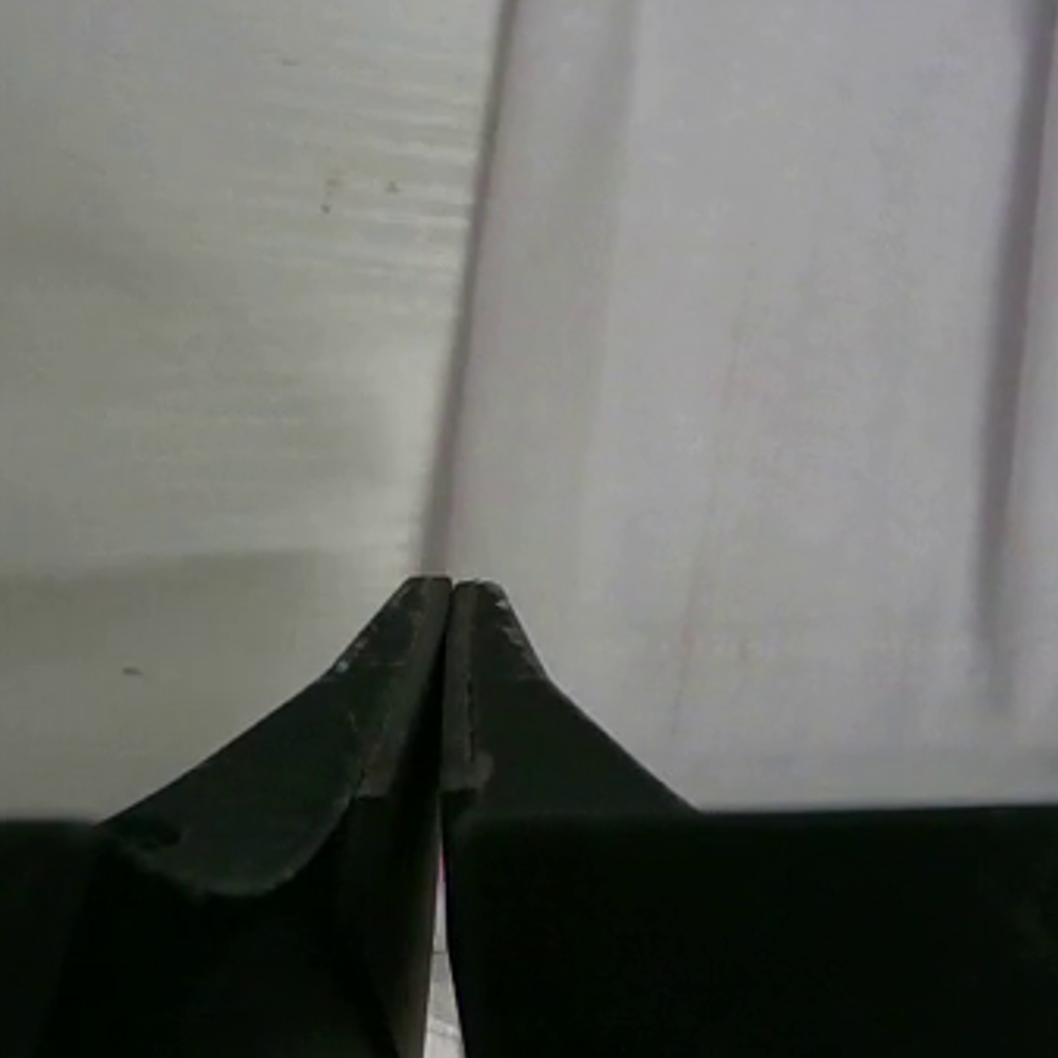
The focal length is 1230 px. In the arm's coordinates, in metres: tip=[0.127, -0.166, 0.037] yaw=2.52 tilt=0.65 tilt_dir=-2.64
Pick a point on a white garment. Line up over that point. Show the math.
White garment: pixel (993, 362)
Where the gripper would land: (383, 523)
Offset right in the picture ~ 0.103 m
Offset up in the picture ~ 0.017 m
Picture right, in the arm's axes = (cos(yaw), sin(yaw)) = (cos(2.52), sin(2.52)) = (-0.813, 0.582)
Picture up, in the arm's axes = (-sin(yaw), cos(yaw)) = (-0.582, -0.813)
Move = offset right * picture right + offset up * picture up = 0.103 * (-0.813, 0.582) + 0.017 * (-0.582, -0.813) = (-0.094, 0.046) m
Goal = tip + move = (0.127, -0.166) + (-0.094, 0.046) = (0.033, -0.120) m
Length of the move = sqrt((-0.094)**2 + 0.046**2) = 0.105 m
Lined up to begin with (within 0.02 m)? 0.105 >= 0.02, so no
